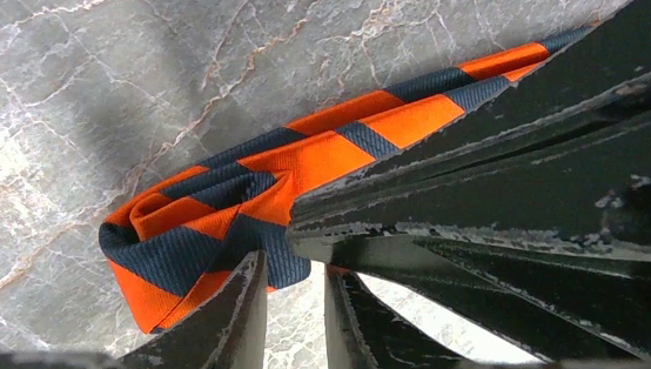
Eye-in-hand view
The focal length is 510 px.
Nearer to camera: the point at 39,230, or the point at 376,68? point at 39,230
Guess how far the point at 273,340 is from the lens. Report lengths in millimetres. 179
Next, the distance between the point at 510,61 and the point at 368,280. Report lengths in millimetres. 94
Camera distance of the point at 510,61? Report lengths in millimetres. 185
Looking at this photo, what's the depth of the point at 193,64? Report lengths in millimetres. 148
